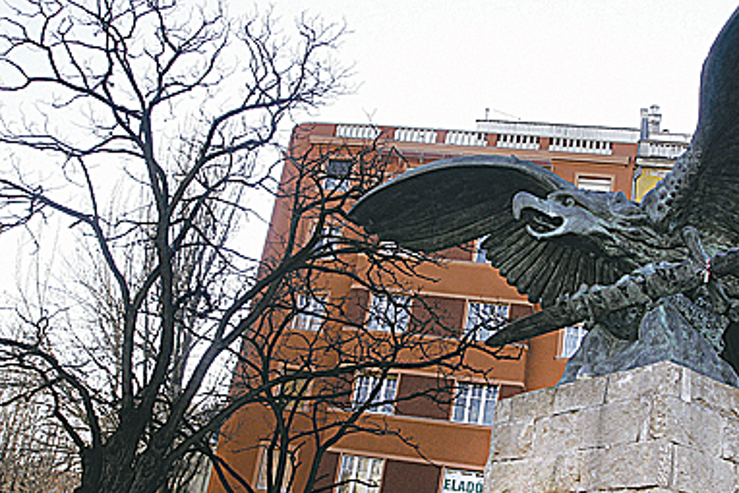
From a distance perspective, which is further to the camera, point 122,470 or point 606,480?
point 122,470

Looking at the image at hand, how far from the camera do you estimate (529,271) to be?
7.30 m

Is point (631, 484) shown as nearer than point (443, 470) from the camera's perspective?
Yes

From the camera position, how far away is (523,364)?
26283 millimetres

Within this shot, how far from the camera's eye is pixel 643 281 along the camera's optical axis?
238 inches

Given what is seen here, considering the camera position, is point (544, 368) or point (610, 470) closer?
point (610, 470)

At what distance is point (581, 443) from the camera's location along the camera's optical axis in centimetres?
570

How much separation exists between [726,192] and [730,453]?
2.07 metres

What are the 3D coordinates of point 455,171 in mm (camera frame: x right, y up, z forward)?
(750, 649, 6932)

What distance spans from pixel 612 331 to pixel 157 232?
7853 millimetres

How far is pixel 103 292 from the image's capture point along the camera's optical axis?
2211 centimetres

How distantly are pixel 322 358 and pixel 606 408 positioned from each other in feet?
66.1

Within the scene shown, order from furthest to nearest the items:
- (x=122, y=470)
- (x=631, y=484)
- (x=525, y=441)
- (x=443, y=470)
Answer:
(x=443, y=470) → (x=122, y=470) → (x=525, y=441) → (x=631, y=484)

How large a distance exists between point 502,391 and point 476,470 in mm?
2708

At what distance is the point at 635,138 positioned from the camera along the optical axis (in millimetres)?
30515

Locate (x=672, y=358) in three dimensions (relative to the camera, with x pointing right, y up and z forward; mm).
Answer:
(2182, -810, 5599)

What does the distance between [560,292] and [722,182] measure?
5.82ft

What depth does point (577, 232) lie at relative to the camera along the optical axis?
20.7 feet

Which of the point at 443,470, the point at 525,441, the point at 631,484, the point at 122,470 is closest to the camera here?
the point at 631,484

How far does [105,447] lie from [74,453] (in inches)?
402

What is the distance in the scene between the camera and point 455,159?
22.9ft

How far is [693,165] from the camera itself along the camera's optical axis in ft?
19.9

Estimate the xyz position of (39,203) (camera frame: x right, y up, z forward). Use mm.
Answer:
(-4987, 638, 12954)
